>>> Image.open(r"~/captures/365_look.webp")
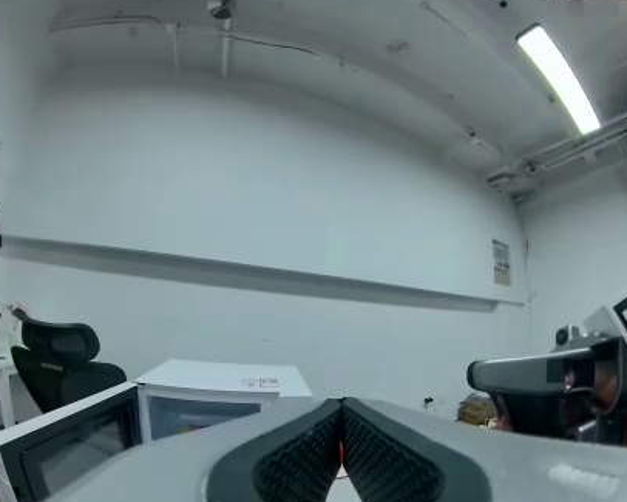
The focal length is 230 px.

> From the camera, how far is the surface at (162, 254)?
145 cm
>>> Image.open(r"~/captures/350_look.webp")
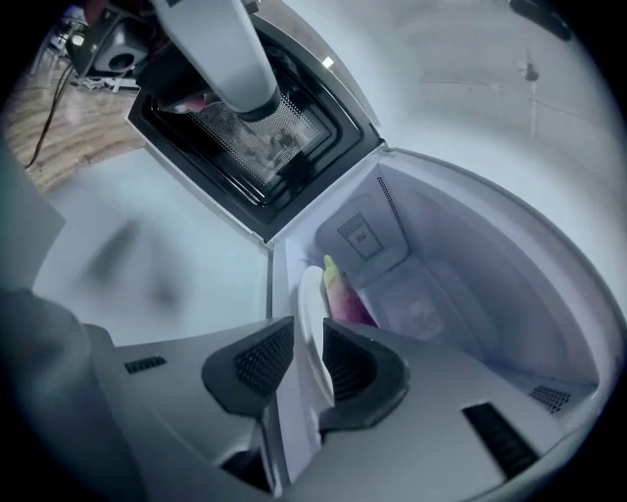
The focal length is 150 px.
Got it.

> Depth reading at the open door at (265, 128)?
16 cm
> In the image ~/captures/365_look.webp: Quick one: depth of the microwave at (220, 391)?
48 cm
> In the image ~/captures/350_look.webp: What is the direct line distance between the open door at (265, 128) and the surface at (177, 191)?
15 cm
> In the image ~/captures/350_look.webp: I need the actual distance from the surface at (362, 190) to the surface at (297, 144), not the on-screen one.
11 cm
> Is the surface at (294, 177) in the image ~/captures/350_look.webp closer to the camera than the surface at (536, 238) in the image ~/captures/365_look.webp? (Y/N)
Y
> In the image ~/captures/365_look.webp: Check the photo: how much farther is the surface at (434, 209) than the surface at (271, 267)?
56 cm
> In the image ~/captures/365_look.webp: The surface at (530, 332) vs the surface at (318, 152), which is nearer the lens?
the surface at (318, 152)
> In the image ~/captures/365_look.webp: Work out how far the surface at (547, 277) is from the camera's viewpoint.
225 cm
